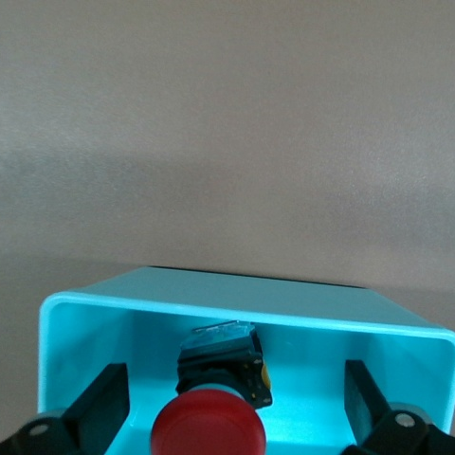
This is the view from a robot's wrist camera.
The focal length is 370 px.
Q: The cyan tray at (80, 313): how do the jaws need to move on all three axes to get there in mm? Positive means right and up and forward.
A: -58, 34, -24
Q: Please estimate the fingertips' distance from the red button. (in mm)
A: 51
